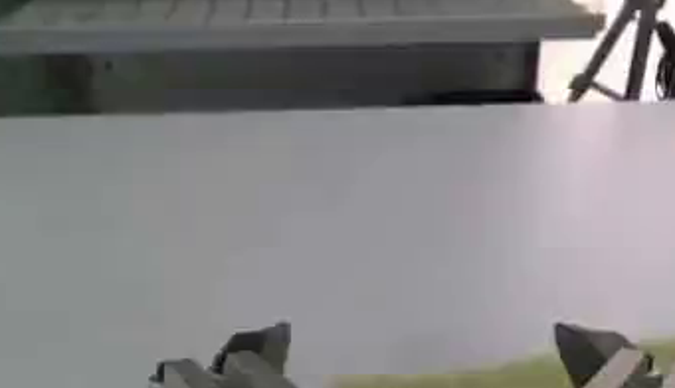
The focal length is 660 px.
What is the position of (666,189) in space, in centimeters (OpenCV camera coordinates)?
(20.5, -0.3, 39.1)

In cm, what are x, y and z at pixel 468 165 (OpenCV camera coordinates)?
(8.6, -1.9, 42.3)

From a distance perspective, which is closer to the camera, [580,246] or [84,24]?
[580,246]

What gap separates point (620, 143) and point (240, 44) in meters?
0.628

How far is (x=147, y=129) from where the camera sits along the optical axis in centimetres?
48.1

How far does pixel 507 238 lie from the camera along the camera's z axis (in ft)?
1.149

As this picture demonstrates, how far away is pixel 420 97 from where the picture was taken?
1326 millimetres

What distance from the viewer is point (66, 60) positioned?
1.249 metres

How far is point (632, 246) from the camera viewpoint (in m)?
0.341

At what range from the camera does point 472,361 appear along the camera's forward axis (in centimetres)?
27.4

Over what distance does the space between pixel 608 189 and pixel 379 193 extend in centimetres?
14.2

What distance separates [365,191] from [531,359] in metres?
0.158

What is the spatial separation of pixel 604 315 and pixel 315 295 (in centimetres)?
13.5

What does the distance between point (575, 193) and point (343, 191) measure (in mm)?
141

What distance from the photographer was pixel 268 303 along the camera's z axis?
0.312m

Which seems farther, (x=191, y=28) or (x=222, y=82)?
(x=222, y=82)

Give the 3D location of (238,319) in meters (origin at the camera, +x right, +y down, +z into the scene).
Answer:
(-0.044, 0.057, 0.303)

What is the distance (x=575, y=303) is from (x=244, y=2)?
84.2 centimetres

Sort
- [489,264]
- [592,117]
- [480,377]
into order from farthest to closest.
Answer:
[592,117]
[489,264]
[480,377]

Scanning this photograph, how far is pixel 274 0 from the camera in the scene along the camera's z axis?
3.391ft

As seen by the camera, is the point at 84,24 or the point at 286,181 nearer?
the point at 286,181

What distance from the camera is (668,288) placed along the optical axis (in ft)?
1.016

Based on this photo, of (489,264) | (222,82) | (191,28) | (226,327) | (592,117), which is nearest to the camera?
(226,327)
